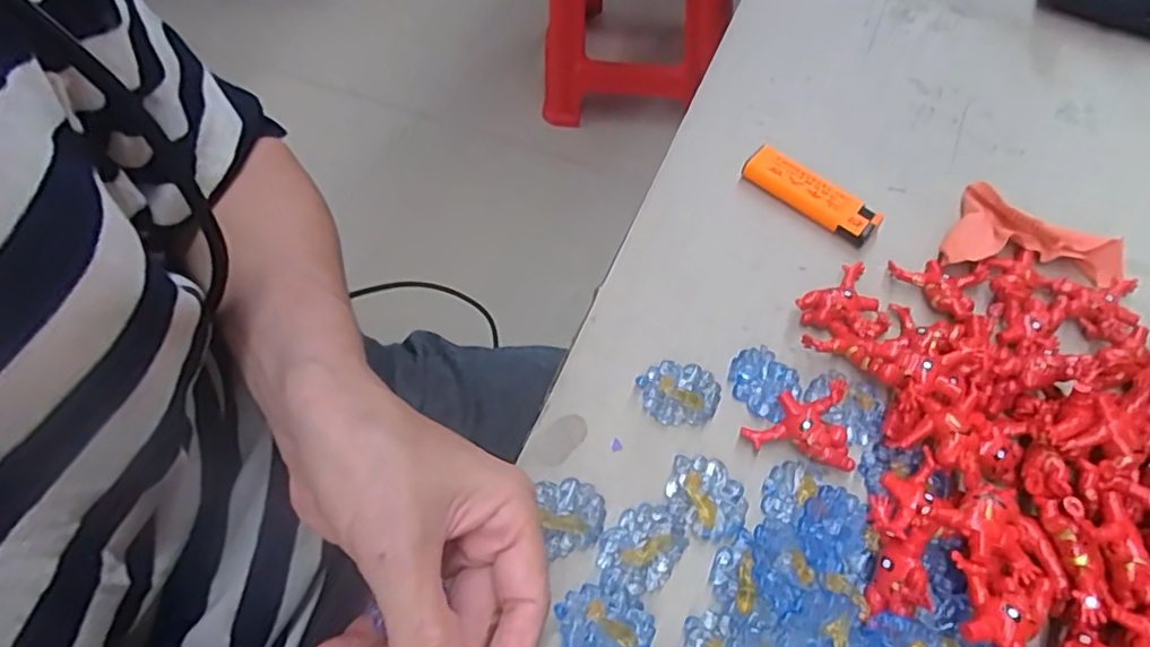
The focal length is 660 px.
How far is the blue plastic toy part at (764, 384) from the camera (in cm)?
31.7
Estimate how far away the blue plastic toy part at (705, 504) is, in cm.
28.5
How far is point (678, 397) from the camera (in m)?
0.30
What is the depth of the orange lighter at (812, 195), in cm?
37.5
